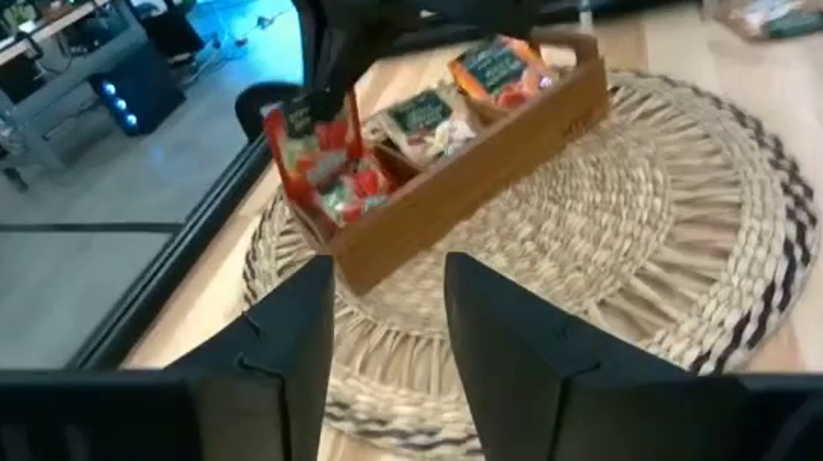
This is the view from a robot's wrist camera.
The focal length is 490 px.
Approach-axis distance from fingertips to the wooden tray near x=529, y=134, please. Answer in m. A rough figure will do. About 0.24 m.
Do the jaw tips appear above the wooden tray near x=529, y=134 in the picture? No.
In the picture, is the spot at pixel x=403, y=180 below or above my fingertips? Above.
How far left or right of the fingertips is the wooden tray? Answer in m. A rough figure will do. Right 0.12 m.
